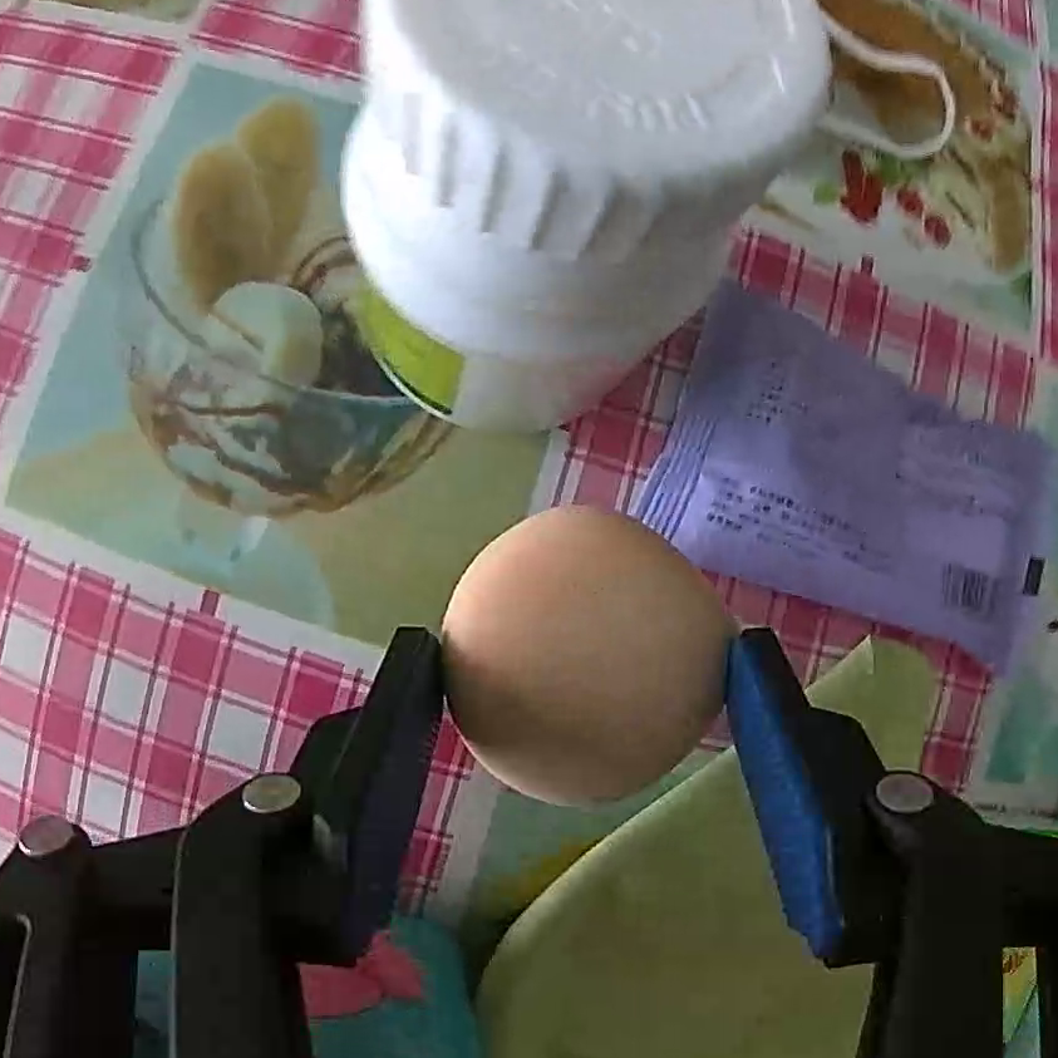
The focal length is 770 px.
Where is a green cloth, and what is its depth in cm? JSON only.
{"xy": [668, 1037], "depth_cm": 14.2}
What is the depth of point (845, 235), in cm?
18.7
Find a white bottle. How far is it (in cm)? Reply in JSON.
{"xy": [598, 62], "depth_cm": 6.6}
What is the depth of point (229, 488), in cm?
14.8
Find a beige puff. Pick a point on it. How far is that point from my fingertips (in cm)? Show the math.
Where the fingertips would meet: at (575, 653), depth ≈ 13.1 cm
Beige puff: at (584, 640), depth ≈ 11.4 cm
Forward = object depth - fingertip depth = 11.4 - 13.1 = -1.7 cm
Right of the fingertips ≈ 0.1 cm
Down from the fingertips ≈ -0.7 cm
Total distance = √(forward² + right² + down²) = √((-1.7)² + 0.1² + (-0.7)²) = 1.8 cm
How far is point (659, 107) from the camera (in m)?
0.067
